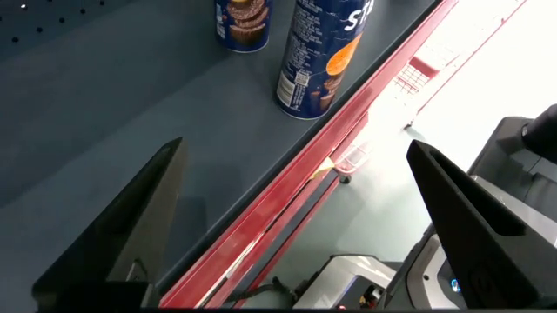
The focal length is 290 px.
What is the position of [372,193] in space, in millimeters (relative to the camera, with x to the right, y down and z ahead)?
(446, 148, 1345)

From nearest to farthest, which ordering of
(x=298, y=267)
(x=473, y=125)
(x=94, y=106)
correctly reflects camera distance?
(x=94, y=106) → (x=298, y=267) → (x=473, y=125)

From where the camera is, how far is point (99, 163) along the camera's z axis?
0.844 ft

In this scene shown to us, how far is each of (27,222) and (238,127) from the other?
0.628 ft

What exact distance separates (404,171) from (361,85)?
4.013ft

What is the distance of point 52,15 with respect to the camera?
12.04 inches

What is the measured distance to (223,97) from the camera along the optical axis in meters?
0.31

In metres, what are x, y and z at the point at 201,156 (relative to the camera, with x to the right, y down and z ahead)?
(-0.073, -0.005, 0.273)

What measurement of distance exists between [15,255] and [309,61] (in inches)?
10.83

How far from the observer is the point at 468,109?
1761 millimetres

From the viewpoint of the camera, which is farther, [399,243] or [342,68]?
[399,243]

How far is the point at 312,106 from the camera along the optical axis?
29.4 centimetres

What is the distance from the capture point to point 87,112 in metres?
0.28

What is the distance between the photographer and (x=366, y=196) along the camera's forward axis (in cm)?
133.1

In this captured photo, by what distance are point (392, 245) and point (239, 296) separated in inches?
27.54

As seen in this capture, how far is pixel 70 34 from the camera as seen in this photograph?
12.96 inches

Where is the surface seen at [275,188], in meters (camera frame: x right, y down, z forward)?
(-0.002, 0.025, 0.273)

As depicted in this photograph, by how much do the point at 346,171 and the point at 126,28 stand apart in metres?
1.04

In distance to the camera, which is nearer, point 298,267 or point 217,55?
point 217,55

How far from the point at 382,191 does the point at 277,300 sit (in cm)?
71.1

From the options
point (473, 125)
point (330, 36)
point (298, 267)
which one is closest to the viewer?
point (330, 36)

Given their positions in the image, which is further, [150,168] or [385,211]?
[385,211]

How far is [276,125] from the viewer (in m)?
0.30
